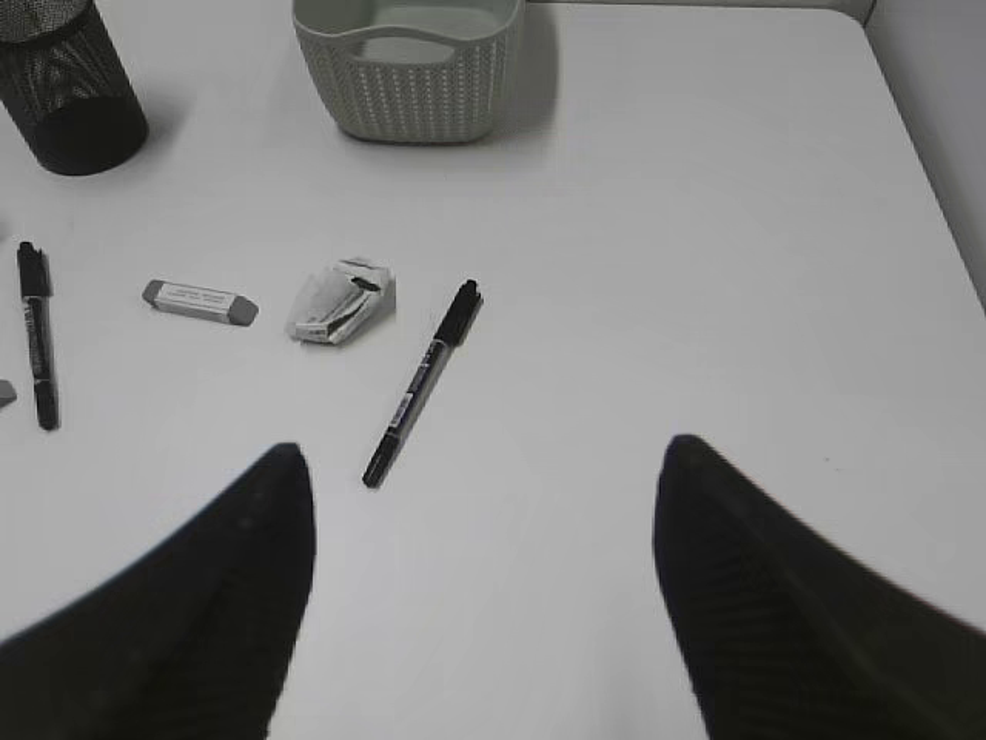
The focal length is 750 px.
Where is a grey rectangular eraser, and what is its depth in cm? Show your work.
Location: (179, 299)
Opposite edges: (143, 292), (255, 313)
Apparent size = √((255 − 143)² + (313 − 292)²) = 114 px
True size ≈ 6.7 cm
Distance = focal length × true size ÷ apparent size = 750 × 6.7 ÷ 114 = 44.1 cm
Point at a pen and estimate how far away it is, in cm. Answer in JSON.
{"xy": [450, 335], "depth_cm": 43.1}
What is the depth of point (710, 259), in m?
0.475
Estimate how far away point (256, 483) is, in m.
0.101
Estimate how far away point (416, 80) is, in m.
0.484
